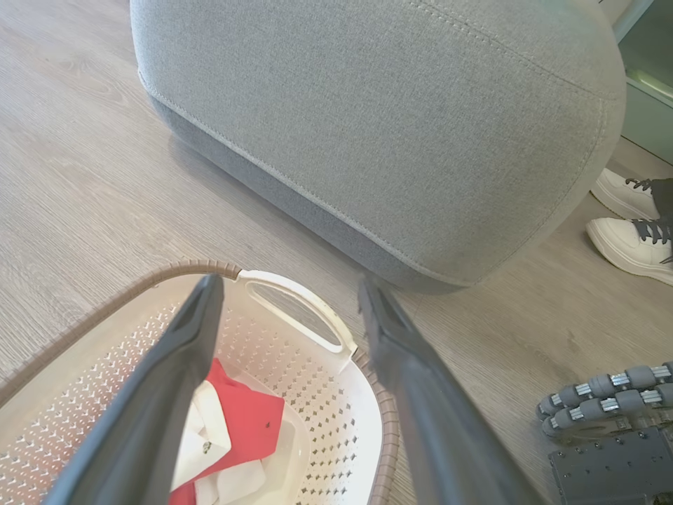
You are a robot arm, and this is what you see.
Find the grey-green seat. Give the pixel, then the depth in cm.
=> column 380, row 126, 33.3 cm
Where in the image do you see the basket, and how far from the camera (in cm)?
=> column 303, row 301, 27.4 cm
What is the distance between the camera and the clothing near column 247, row 428 (cm)?
=> 28.5 cm
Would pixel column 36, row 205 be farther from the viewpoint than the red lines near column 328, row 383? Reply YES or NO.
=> I can't tell, because I don't see any red lines.
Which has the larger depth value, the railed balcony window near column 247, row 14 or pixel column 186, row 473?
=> I'd need a view that shows the railed balcony window, and this one doesn't.
